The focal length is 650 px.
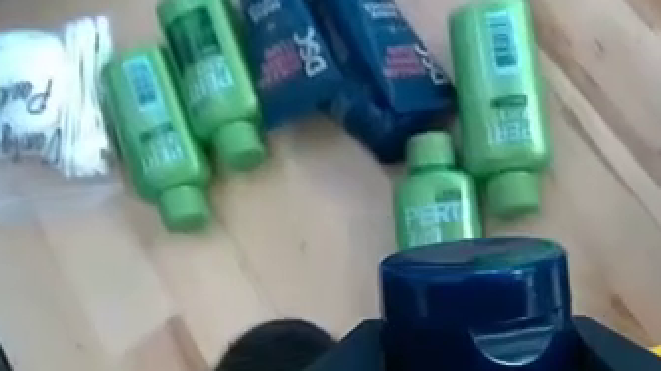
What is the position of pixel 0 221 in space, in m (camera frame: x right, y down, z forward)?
(-0.178, 0.021, 0.380)

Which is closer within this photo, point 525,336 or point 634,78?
point 525,336

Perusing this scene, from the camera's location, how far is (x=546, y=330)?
0.084 m

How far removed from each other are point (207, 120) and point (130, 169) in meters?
0.048

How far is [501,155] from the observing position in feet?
0.880

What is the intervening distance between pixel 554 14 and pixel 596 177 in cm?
8.3

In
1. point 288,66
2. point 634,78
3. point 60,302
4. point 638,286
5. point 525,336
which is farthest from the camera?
point 60,302

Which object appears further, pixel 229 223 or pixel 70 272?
pixel 70 272

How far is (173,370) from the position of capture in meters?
0.325

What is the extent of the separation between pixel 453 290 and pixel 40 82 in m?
0.327

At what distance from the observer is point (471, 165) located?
278mm

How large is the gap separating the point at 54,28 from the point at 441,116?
23.8 cm

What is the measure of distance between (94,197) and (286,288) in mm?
122

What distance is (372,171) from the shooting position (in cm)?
31.5

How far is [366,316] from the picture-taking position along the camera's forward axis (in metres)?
0.299

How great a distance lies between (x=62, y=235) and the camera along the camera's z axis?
36.5 cm

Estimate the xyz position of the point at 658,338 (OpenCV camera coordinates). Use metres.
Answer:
(0.138, 0.064, 0.253)

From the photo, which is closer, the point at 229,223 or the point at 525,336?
the point at 525,336

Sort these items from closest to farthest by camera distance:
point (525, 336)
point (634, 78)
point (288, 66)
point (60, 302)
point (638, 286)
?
1. point (525, 336)
2. point (638, 286)
3. point (634, 78)
4. point (288, 66)
5. point (60, 302)

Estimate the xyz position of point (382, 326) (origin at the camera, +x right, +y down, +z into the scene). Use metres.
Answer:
(0.008, 0.022, 0.098)

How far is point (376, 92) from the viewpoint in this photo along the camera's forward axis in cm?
28.9

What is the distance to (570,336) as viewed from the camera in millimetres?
87

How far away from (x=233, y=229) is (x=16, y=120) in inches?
5.07
